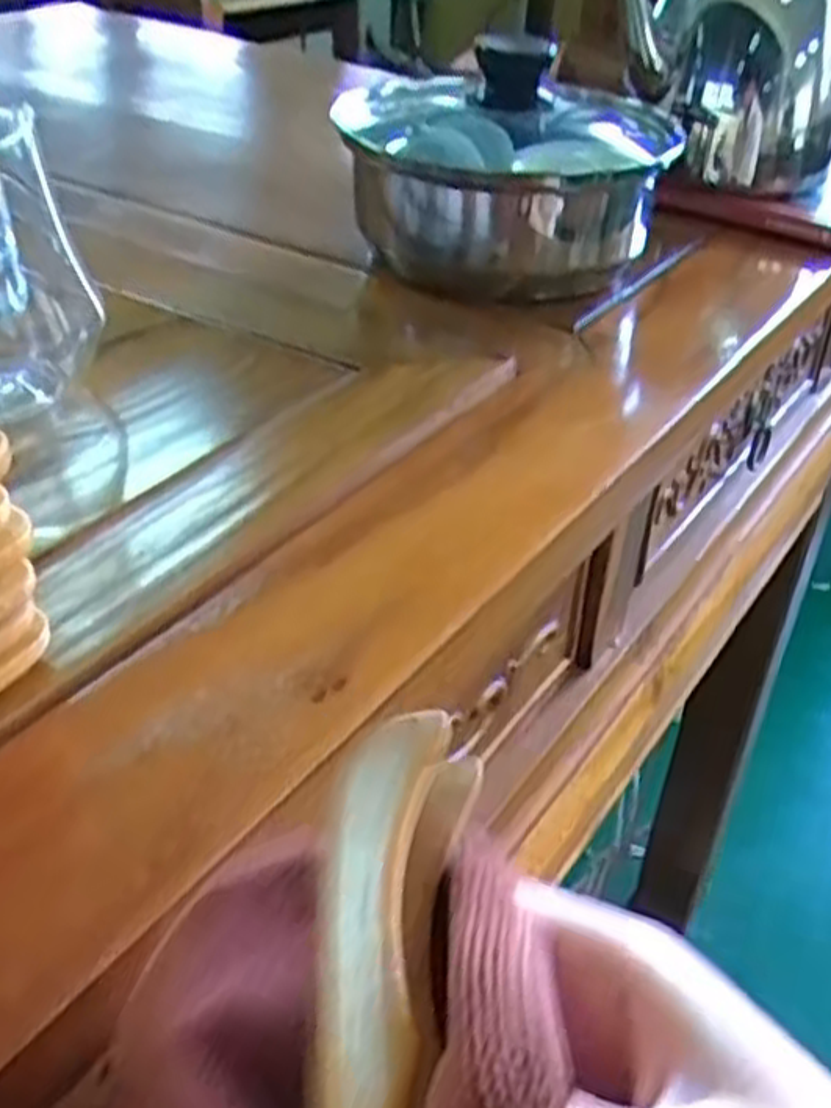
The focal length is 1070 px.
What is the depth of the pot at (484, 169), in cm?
51.3
